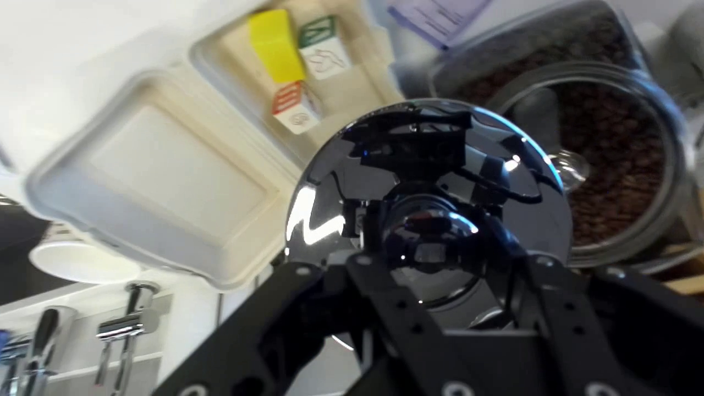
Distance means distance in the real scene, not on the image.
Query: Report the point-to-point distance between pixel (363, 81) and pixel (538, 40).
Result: 152 millimeters
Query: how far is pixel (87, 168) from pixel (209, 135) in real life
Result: 106 millimeters
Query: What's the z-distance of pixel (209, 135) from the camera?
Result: 397 millimeters
